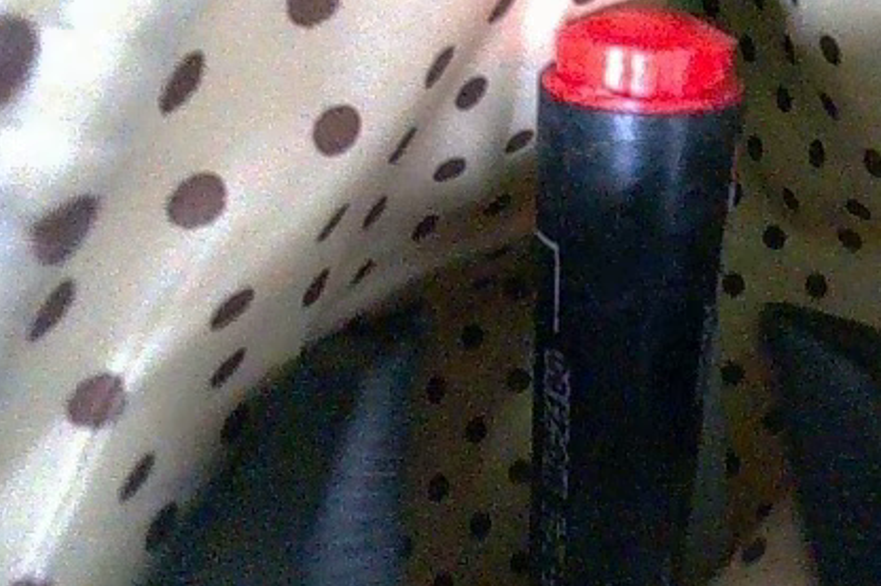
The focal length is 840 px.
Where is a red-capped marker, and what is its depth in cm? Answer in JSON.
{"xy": [621, 373], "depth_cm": 9.4}
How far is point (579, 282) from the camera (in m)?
0.09
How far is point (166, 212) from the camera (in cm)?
6.3
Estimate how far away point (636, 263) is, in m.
0.09
